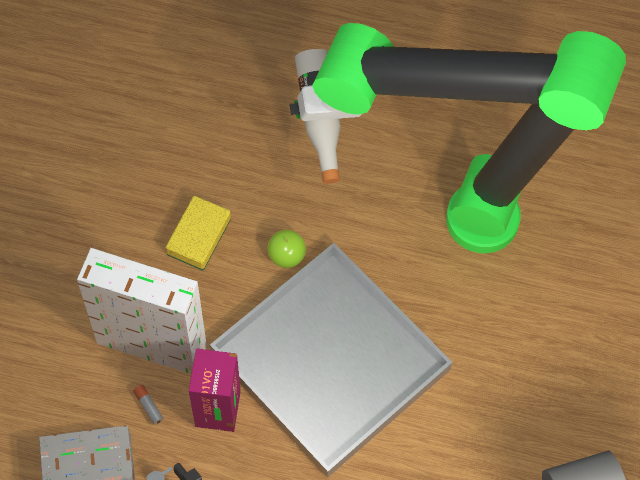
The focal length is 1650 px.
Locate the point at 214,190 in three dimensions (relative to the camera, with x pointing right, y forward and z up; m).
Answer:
(-0.191, 2.986, 0.090)

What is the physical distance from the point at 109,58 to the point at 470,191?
0.751 metres

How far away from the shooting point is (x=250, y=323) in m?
2.877

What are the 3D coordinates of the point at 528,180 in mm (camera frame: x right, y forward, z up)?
(343, 2716, 98)

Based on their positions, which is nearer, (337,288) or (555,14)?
(337,288)

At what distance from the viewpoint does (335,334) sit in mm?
2872

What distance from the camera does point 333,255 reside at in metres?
2.933

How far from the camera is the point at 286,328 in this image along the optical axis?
2.875 meters

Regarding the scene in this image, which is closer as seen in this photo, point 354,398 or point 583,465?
point 583,465

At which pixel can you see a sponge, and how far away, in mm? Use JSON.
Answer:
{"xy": [198, 233], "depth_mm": 2913}

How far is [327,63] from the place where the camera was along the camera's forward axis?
2.601m

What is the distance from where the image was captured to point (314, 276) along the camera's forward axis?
291.6 cm

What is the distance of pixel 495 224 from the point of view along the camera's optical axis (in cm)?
283.4

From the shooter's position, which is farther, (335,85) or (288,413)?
(288,413)

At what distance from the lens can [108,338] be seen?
281.5 cm

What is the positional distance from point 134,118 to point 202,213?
25.0cm

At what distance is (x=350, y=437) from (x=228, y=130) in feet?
2.059

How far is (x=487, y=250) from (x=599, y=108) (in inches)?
23.40
